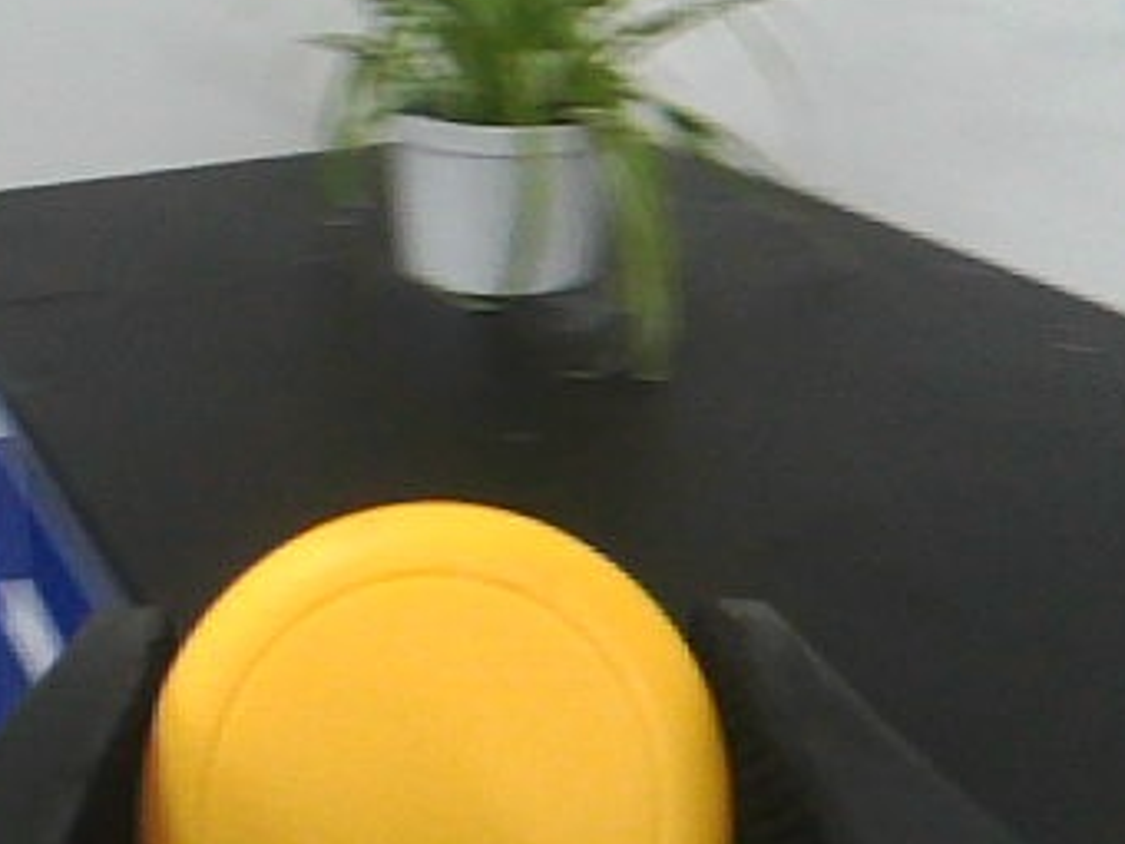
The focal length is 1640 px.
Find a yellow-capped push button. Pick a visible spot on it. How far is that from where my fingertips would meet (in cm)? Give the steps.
Where the fingertips would meet: pixel (428, 729), depth: about 12.0 cm
Yellow-capped push button: pixel (441, 792), depth: about 8.8 cm
Forward = object depth - fingertip depth = 8.8 - 12.0 = -3.2 cm
Right of the fingertips: about 0.1 cm
Down from the fingertips: about -0.5 cm
Straight-line distance = sqrt(forward^2 + right^2 + down^2) = sqrt((-3.2)^2 + 0.1^2 + (-0.5)^2) = 3.2 cm
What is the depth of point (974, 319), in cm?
107.8
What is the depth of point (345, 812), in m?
0.089
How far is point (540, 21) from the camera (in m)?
1.122
